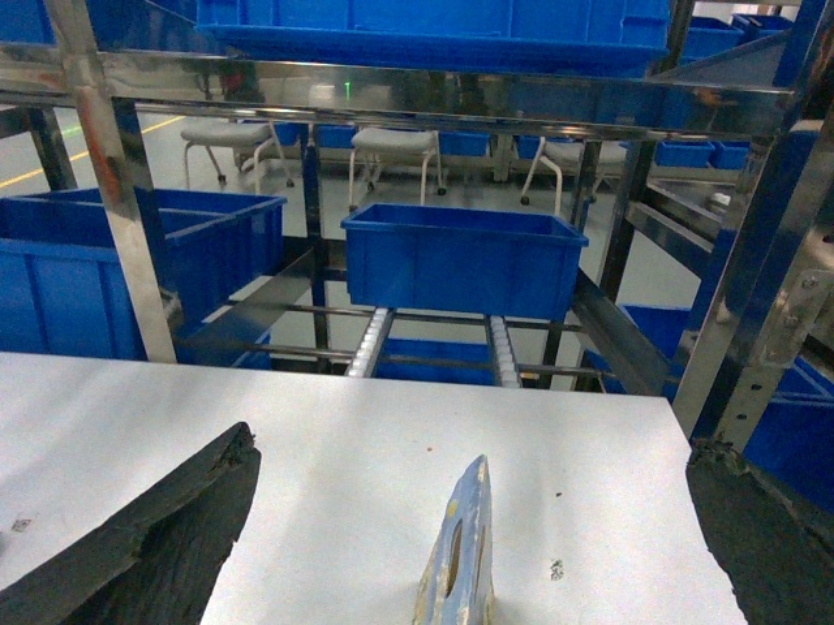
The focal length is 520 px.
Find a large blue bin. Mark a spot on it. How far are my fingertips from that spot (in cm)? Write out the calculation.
Where the fingertips would meet: at (474, 439), depth: about 10.1 cm
Large blue bin: at (415, 257), depth: about 100.2 cm
Forward = object depth - fingertip depth = 100.2 - 10.1 = 90.1 cm
Right of the fingertips: about -3.4 cm
Down from the fingertips: about -14.7 cm
Straight-line distance = sqrt(forward^2 + right^2 + down^2) = sqrt(90.1^2 + (-3.4)^2 + (-14.7)^2) = 91.4 cm
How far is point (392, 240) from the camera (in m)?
0.992
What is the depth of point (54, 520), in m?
0.445
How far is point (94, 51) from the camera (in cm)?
45.8
